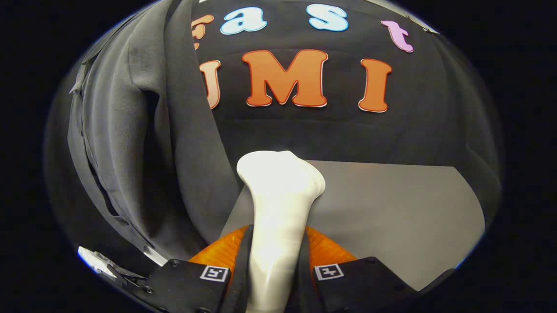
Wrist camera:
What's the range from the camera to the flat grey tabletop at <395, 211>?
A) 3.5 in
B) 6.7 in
B

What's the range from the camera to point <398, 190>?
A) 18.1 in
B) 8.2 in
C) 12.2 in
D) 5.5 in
B

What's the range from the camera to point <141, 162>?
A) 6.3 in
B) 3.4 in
B

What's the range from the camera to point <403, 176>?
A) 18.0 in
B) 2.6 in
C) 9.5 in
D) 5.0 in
C

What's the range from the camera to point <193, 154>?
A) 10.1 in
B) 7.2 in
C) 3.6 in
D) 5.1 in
D

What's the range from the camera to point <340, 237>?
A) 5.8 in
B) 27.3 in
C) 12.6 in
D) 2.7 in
A

